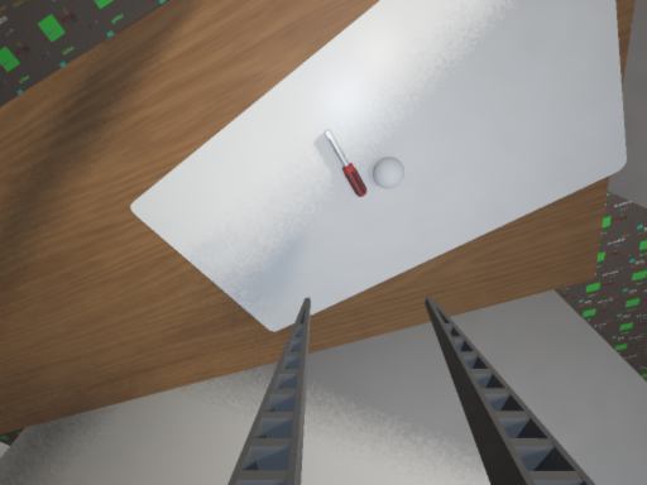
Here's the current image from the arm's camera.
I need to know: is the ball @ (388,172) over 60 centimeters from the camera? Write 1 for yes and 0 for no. 0
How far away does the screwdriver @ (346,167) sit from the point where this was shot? Close to 38.2 centimeters.
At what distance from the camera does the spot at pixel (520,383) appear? It's about 56.5 centimeters away.
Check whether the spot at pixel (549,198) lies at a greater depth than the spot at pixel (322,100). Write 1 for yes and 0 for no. 1
